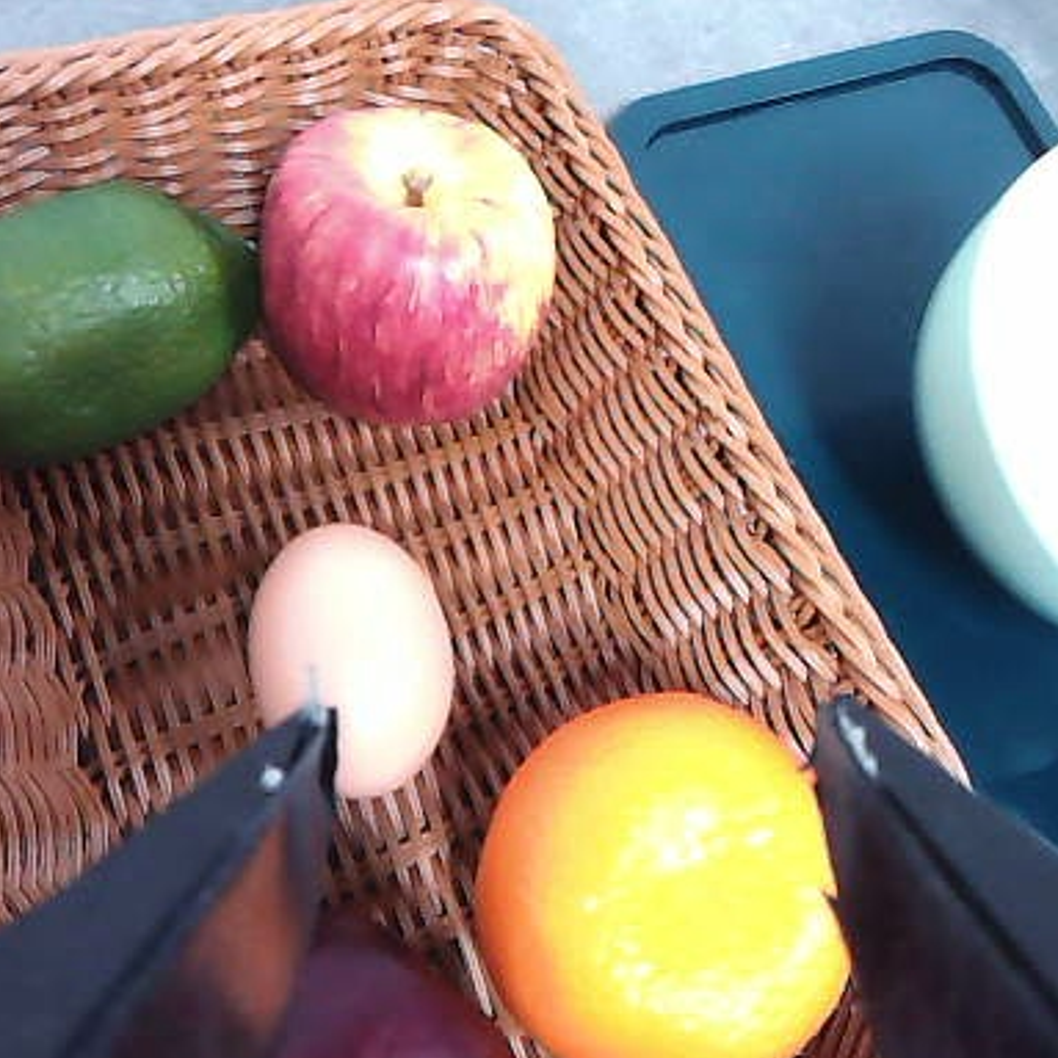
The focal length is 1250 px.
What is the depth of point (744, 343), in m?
0.382
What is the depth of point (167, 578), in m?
0.303
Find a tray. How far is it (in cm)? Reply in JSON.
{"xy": [819, 189], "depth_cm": 41.6}
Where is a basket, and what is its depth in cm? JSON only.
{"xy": [34, 631], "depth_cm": 28.4}
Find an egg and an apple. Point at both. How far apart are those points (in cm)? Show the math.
Egg: pixel (346, 617), depth ~ 26.7 cm
Apple: pixel (407, 225), depth ~ 27.8 cm
Gap in the image plane ~ 8.6 cm
Depth gap = 27.8 - 26.7 = 1.1 cm
Straight-line distance = sqrt(gap in the image plane**2 + depth gap**2) = sqrt(8.6**2 + 1.1**2) = 8.7 cm
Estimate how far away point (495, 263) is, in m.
0.286
